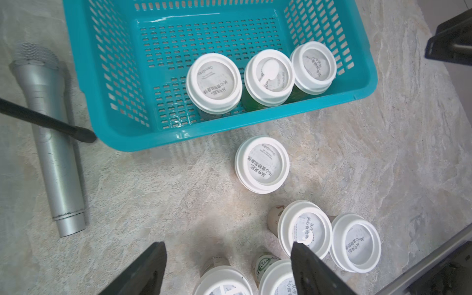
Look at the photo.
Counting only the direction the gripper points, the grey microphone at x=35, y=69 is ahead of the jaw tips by one hundred sixty millimetres.
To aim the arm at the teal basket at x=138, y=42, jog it one hundred forty-nine millimetres left and one hundred eighteen millimetres up.
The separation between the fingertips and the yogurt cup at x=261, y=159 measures one hundred thirty-six millimetres.
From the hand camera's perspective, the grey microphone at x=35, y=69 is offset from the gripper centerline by eighty-four millimetres up.
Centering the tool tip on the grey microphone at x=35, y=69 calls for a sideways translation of two hundred thirty-six millimetres left.
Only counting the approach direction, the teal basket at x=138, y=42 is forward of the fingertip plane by two hundred fifty-four millimetres.
